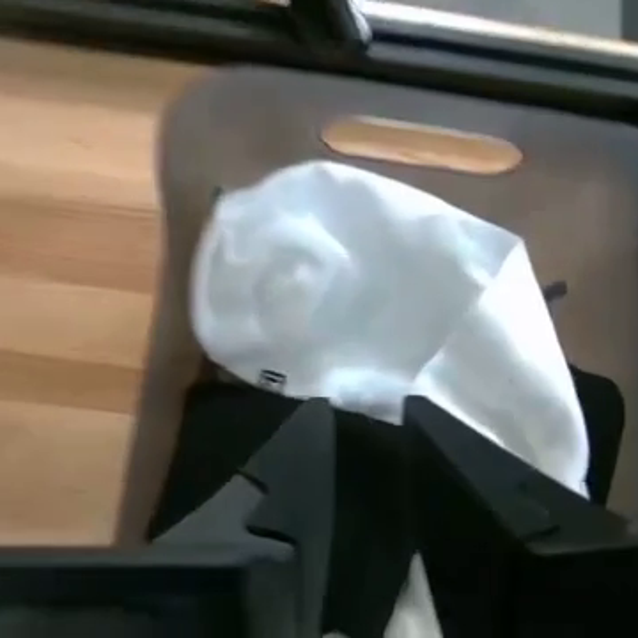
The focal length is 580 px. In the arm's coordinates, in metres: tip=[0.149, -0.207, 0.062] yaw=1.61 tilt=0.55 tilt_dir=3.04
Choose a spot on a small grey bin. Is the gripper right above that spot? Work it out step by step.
Small grey bin: at (628, 195)
Spot straight below the gripper: (327, 420)
Error right in the image ~ 0.113 m
Error up in the image ~ 0.083 m
Image right, in the arm's axes = (cos(yaw), sin(yaw)) = (cos(1.61), sin(1.61)) = (-0.039, 0.999)
Image up, in the arm's axes = (-sin(yaw), cos(yaw)) = (-0.999, -0.039)
Move = error right * image right + error up * image up = 0.113 * (-0.039, 0.999) + 0.083 * (-0.999, -0.039) = (-0.087, 0.110) m
Target = tip + move = (0.149, -0.207) + (-0.087, 0.110) = (0.062, -0.097) m
Distance to move = sqrt((-0.087)**2 + 0.110**2) = 0.140 m
Lined up (within 0.02 m)? 0.140 >= 0.02, so no
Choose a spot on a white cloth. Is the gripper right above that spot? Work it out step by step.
White cloth: at (360, 291)
Spot straight below the gripper: (327, 420)
Error right in the image ~ 0.008 m
Error up in the image ~ 0.039 m
Image right, in the arm's axes = (cos(yaw), sin(yaw)) = (cos(1.61), sin(1.61)) = (-0.039, 0.999)
Image up, in the arm's axes = (-sin(yaw), cos(yaw)) = (-0.999, -0.039)
Move = error right * image right + error up * image up = 0.008 * (-0.039, 0.999) + 0.039 * (-0.999, -0.039) = (-0.039, 0.006) m
Target = tip + move = (0.149, -0.207) + (-0.039, 0.006) = (0.110, -0.201) m
Distance to move = sqrt((-0.039)**2 + 0.006**2) = 0.039 m
Lined up (within 0.02 m)? 0.039 >= 0.02, so no
